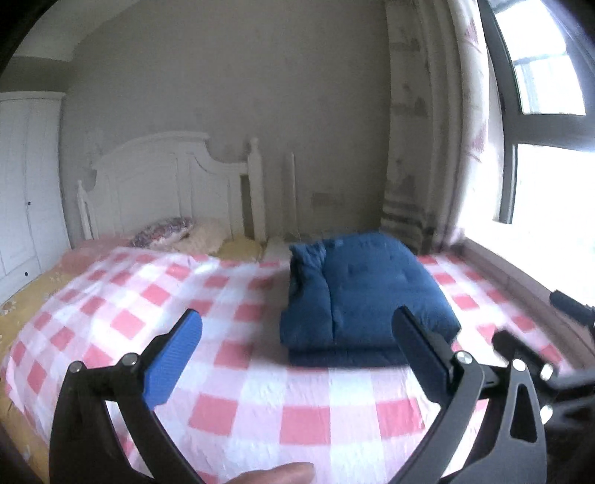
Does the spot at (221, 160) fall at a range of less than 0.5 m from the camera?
No

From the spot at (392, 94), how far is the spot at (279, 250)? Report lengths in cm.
95.9 cm

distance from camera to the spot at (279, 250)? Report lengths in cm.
110.2 cm

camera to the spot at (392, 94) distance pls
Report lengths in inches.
34.1 in

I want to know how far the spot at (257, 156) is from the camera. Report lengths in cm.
111.9 cm

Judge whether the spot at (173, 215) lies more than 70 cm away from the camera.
Yes

